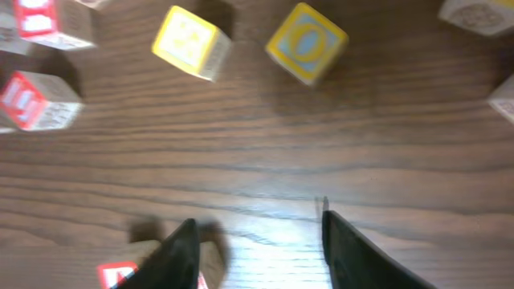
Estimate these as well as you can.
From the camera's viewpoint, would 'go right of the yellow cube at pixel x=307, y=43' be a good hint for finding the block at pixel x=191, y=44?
no
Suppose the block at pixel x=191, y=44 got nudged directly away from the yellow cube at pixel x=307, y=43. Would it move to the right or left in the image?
left
